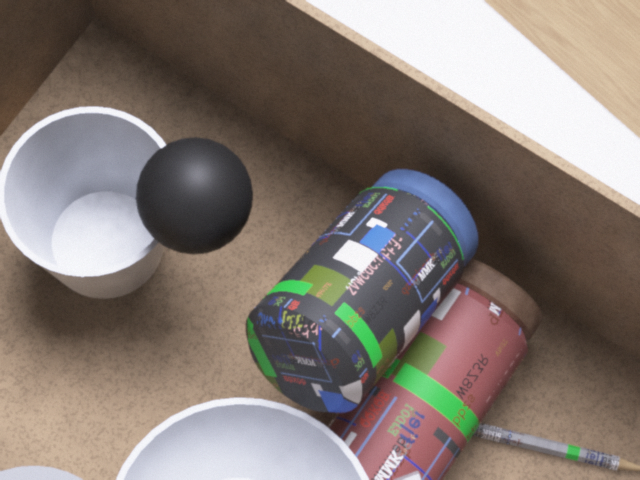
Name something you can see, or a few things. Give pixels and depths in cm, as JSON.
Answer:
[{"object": "ball", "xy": [194, 196], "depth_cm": 79.6}, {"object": "jar", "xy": [442, 379], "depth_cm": 83.5}]

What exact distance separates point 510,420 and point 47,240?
10.48 inches

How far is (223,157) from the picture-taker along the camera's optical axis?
0.808 metres

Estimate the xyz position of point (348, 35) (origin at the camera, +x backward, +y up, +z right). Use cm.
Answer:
(-78.8, 9.5, 1.3)

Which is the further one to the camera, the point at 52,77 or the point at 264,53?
the point at 52,77

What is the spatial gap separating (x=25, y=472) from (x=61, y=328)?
154 mm

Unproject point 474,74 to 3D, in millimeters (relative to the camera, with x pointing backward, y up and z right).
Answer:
(-969, 94, 88)

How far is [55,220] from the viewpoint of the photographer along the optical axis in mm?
927

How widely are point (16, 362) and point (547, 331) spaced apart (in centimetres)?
28.5

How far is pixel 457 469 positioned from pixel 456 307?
0.098m

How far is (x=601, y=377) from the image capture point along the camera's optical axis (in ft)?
2.982

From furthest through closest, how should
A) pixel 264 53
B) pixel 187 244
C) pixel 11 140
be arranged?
pixel 11 140
pixel 264 53
pixel 187 244

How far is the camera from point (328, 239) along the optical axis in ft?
2.650

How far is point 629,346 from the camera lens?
90.6 centimetres

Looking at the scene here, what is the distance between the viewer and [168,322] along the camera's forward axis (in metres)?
0.915

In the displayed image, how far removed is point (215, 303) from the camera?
919mm

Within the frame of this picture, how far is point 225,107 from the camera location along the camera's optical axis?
95.7 centimetres

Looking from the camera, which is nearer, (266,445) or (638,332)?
(266,445)
